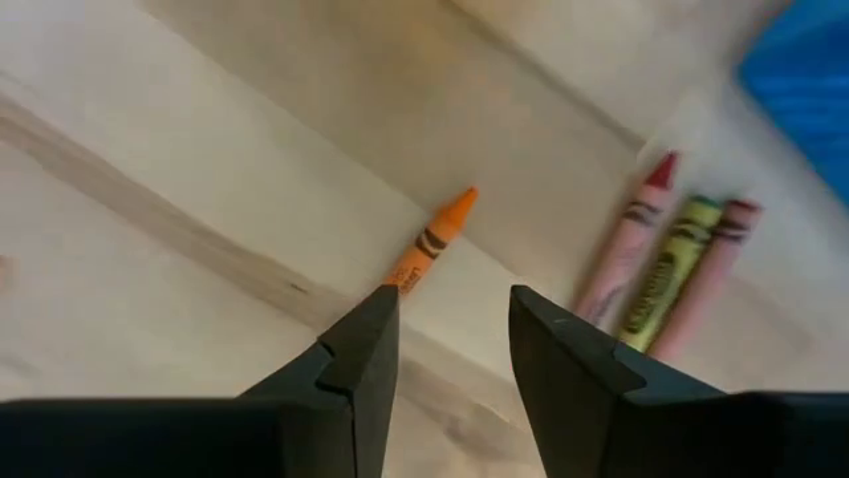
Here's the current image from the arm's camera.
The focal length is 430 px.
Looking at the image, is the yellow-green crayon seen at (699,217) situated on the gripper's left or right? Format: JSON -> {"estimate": "right"}
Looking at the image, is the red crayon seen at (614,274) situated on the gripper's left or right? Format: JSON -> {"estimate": "right"}
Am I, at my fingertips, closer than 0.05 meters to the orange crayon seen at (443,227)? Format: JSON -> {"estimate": true}
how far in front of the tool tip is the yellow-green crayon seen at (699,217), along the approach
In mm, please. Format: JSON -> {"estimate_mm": 32}
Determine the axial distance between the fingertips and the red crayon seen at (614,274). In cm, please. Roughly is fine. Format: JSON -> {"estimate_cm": 3}
